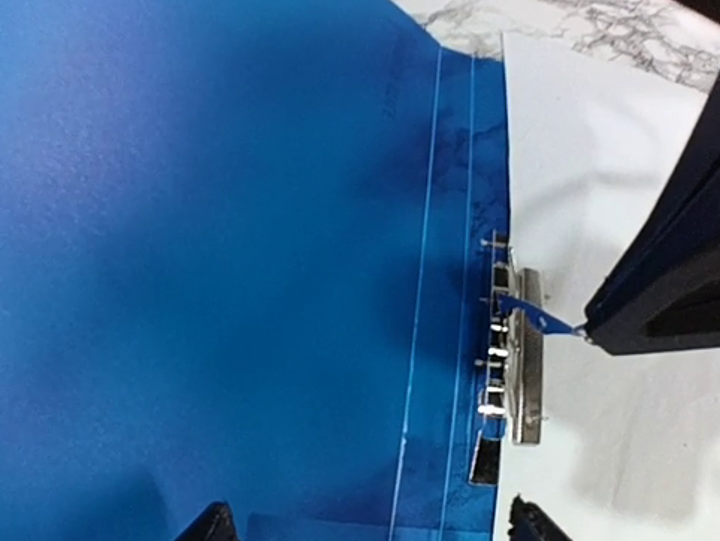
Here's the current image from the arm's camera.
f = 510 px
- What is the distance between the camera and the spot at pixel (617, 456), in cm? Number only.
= 17.2
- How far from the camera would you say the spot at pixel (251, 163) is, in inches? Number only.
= 7.9
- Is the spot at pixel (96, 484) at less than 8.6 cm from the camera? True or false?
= False.
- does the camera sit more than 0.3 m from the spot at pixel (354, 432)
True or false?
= False.
